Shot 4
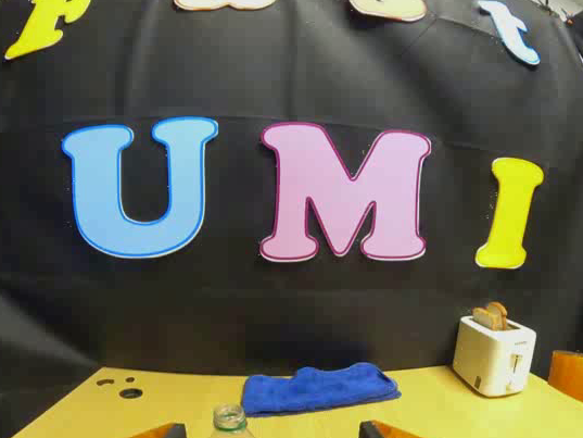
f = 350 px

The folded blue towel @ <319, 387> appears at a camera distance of 62.8 cm.
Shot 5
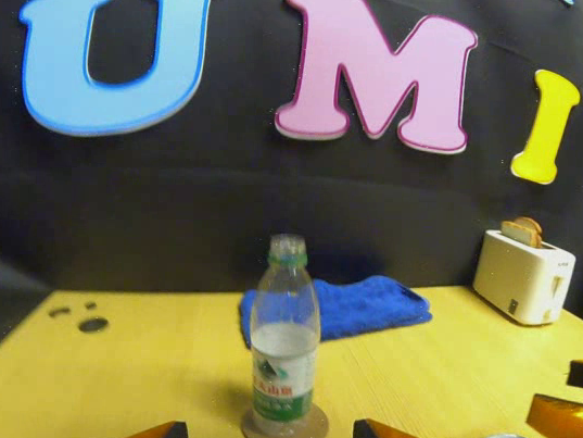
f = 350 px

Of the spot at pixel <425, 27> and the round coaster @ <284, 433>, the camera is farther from the spot at pixel <425, 27>.
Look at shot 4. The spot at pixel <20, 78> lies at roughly 61.6 cm from the camera.
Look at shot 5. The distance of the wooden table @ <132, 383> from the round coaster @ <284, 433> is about 22.4 cm.
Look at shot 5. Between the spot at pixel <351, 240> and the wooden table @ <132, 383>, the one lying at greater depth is the spot at pixel <351, 240>.
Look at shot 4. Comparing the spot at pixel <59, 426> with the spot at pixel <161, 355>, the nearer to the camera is the spot at pixel <59, 426>.
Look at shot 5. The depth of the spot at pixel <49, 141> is 45.6 cm.
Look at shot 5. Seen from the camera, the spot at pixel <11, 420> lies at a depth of 25.0 cm.
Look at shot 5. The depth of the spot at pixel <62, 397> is 32.3 cm.
